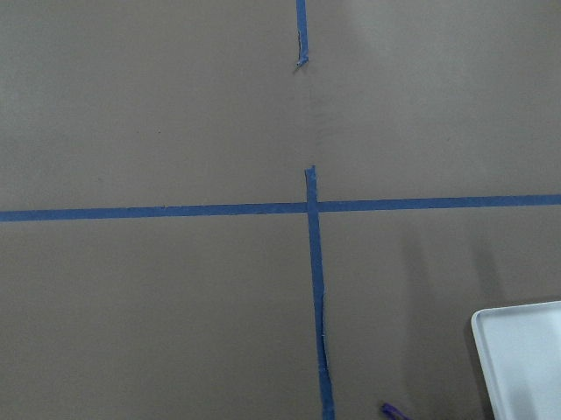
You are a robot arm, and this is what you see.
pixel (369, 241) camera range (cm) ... 35.8
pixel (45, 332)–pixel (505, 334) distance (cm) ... 37.5
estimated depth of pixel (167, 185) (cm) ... 37.7
